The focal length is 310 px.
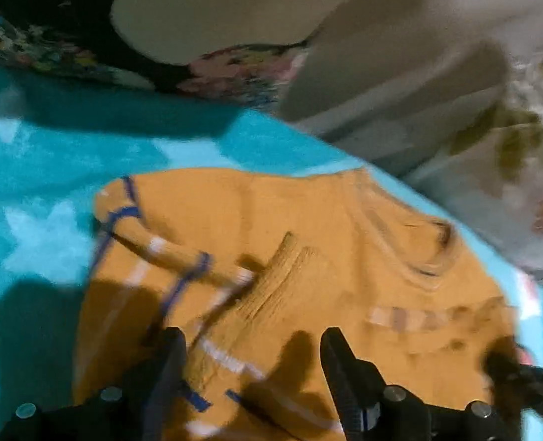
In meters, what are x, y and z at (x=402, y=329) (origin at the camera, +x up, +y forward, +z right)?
(-0.072, 0.184, 0.090)

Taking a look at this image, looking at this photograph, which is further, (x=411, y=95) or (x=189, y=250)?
(x=411, y=95)

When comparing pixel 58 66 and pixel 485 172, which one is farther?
pixel 485 172

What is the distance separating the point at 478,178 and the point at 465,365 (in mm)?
172

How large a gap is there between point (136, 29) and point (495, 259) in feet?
1.489

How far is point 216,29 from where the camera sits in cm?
12.8

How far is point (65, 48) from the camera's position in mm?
115

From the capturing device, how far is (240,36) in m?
0.138

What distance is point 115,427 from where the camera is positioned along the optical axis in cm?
5.5

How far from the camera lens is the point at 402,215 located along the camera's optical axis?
242 millimetres

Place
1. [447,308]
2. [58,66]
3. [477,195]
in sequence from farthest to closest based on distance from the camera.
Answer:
1. [477,195]
2. [447,308]
3. [58,66]

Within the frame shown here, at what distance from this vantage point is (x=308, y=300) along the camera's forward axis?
14.3 cm

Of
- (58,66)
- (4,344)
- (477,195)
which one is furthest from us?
(477,195)

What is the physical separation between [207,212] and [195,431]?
0.106 m

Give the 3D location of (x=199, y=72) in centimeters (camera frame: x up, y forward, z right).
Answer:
(8.8, 16.1, -4.0)

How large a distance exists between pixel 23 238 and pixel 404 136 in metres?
0.321

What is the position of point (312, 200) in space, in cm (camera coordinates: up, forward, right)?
(1.3, 19.5, 2.6)

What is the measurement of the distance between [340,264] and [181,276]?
3.94 inches

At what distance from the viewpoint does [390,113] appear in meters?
0.261

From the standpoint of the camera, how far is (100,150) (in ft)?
0.510

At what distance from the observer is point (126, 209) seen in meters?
0.133

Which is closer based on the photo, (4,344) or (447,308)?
(4,344)

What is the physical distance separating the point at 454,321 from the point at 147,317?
0.746 ft
